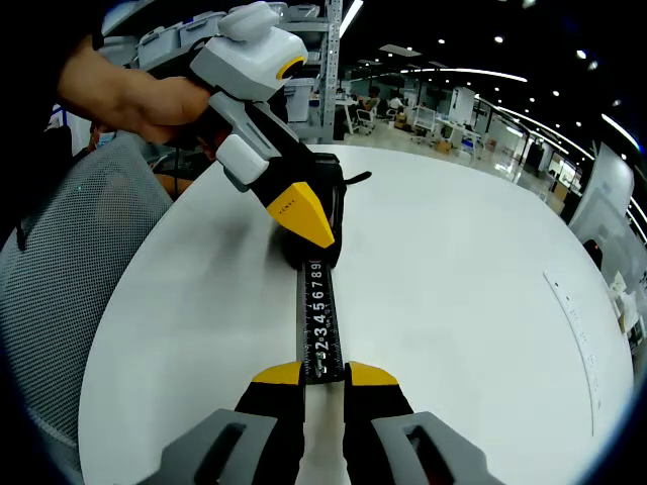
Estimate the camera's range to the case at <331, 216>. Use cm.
Depth: 16.0 centimetres.
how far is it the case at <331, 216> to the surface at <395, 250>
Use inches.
~3.6 inches
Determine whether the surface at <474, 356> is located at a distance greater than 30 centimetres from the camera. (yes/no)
no
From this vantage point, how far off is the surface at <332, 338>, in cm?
Roughly 12.3 centimetres from the viewpoint.
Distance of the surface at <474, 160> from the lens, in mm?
Close to 3299 millimetres.
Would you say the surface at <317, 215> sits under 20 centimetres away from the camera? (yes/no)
yes
